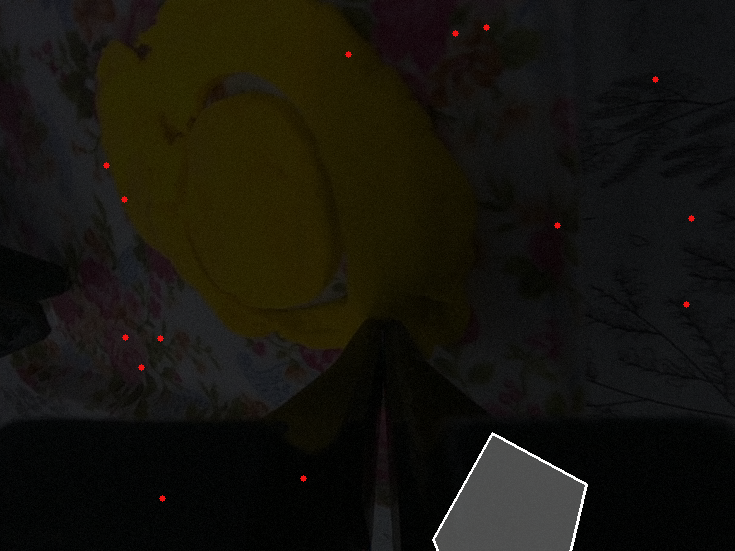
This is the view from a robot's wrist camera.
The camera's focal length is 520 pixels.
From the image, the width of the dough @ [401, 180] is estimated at 128 mm.
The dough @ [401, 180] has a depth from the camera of 129 mm.
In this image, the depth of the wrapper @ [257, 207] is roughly 150 mm.
